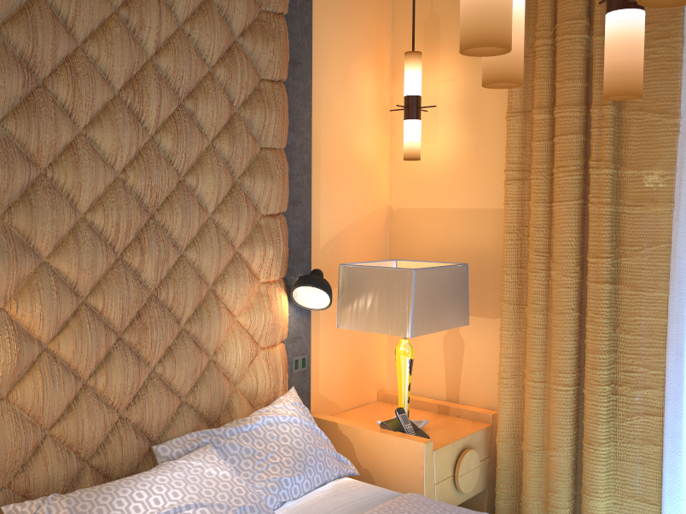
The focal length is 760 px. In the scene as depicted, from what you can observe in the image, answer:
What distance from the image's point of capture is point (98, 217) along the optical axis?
104 inches

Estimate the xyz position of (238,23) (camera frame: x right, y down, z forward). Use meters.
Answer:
(-0.43, -0.96, 3.11)

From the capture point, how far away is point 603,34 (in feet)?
10.5

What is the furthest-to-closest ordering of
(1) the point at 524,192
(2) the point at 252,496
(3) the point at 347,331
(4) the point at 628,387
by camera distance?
(3) the point at 347,331 > (1) the point at 524,192 > (4) the point at 628,387 > (2) the point at 252,496

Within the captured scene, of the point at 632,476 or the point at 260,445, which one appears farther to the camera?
the point at 632,476

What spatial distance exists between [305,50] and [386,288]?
116 cm

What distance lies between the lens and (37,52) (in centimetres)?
242

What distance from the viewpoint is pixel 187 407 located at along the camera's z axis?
118 inches

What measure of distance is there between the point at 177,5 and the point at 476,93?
5.24ft

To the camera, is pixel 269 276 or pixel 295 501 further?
pixel 269 276

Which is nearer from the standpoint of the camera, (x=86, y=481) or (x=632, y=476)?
(x=86, y=481)

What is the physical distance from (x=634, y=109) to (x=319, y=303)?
5.18 feet

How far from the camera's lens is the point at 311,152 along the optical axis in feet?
11.6

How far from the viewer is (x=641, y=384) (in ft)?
10.5

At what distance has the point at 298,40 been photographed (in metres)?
3.44

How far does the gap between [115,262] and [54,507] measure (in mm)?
852

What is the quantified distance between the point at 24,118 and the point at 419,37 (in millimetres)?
2239

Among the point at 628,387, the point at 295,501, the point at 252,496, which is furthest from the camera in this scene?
the point at 628,387

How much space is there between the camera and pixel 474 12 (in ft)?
4.10

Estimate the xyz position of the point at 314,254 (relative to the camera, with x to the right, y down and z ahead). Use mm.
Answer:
(-139, -13, 3677)

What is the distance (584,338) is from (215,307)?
161cm

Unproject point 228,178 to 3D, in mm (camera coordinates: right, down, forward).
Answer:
(-471, -322, 3094)

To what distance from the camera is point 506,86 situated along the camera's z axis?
1673 millimetres
